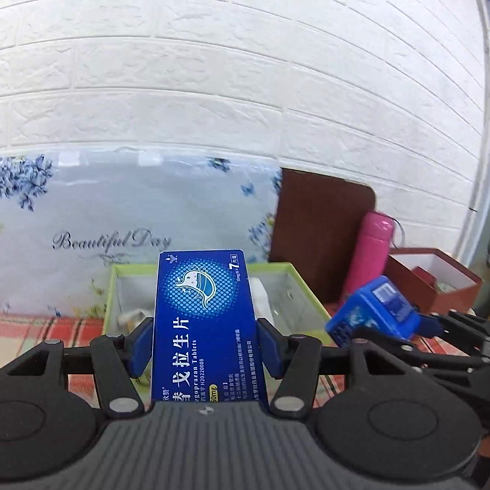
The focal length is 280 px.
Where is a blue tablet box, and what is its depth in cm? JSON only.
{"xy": [206, 349], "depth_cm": 13.0}
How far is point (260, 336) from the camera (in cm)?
13.2
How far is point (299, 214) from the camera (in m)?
0.427
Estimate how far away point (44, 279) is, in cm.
38.4
